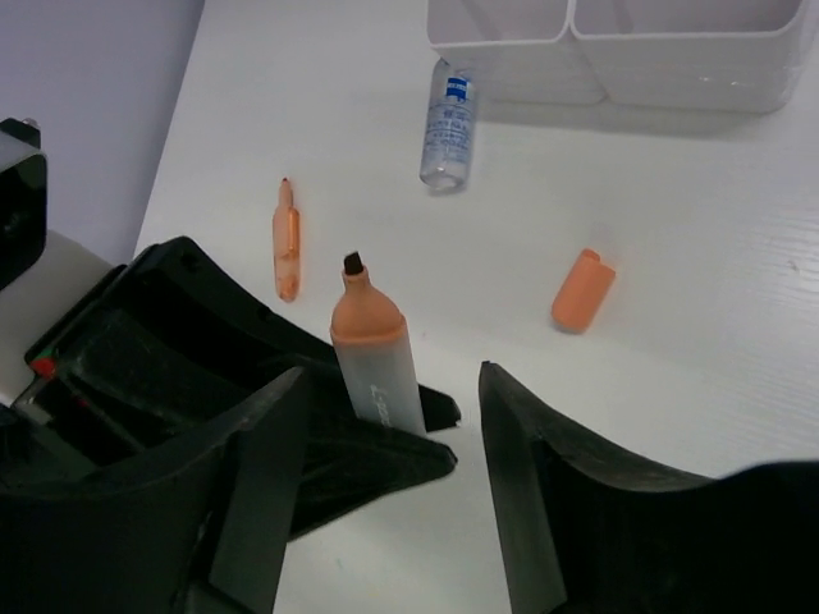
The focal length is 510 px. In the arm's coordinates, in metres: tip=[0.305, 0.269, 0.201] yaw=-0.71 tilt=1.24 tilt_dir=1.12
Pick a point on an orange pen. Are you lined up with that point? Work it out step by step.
Orange pen: pixel (286, 239)
Where the gripper would land if lowered straight down: (588, 410)
Gap right in the picture: about -0.241 m
Gap up in the picture: about 0.161 m
Picture right, in the arm's axes = (cos(yaw), sin(yaw)) = (cos(-0.71), sin(-0.71)) = (0.758, -0.652)
Picture up, in the arm's axes = (-sin(yaw), cos(yaw)) = (0.652, 0.758)
Move = gap right * picture right + gap up * picture up = -0.241 * (0.758, -0.652) + 0.161 * (0.652, 0.758) = (-0.078, 0.279) m
Target = tip + move = (0.305, 0.269) + (-0.078, 0.279) = (0.227, 0.548) m
Length of the move = sqrt((-0.078)^2 + 0.279^2) = 0.290 m
Lined up (within 0.02 m)? 0.290 >= 0.02, so no
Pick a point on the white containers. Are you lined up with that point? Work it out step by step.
White containers: pixel (666, 64)
Where the gripper would land if lowered straight down: (588, 410)
Gap right in the picture: about 0.073 m
Gap up in the picture: about 0.154 m
Picture right, in the arm's axes = (cos(yaw), sin(yaw)) = (cos(-0.71), sin(-0.71)) = (0.758, -0.652)
Picture up, in the arm's axes = (-sin(yaw), cos(yaw)) = (0.652, 0.758)
Move = gap right * picture right + gap up * picture up = 0.073 * (0.758, -0.652) + 0.154 * (0.652, 0.758) = (0.156, 0.069) m
Target = tip + move = (0.305, 0.269) + (0.156, 0.069) = (0.461, 0.338) m
Length of the move = sqrt(0.156^2 + 0.069^2) = 0.171 m
Lined up (within 0.02 m)? 0.171 >= 0.02, so no
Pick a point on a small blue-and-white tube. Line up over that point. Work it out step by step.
Small blue-and-white tube: pixel (445, 125)
Where the gripper would land if lowered straight down: (588, 410)
Gap right in the picture: about -0.062 m
Gap up in the picture: about 0.189 m
Picture right, in the arm's axes = (cos(yaw), sin(yaw)) = (cos(-0.71), sin(-0.71)) = (0.758, -0.652)
Picture up, in the arm's axes = (-sin(yaw), cos(yaw)) = (0.652, 0.758)
Move = gap right * picture right + gap up * picture up = -0.062 * (0.758, -0.652) + 0.189 * (0.652, 0.758) = (0.076, 0.184) m
Target = tip + move = (0.305, 0.269) + (0.076, 0.184) = (0.381, 0.453) m
Length of the move = sqrt(0.076^2 + 0.184^2) = 0.199 m
Already lined up (within 0.02 m)? 0.199 >= 0.02, so no
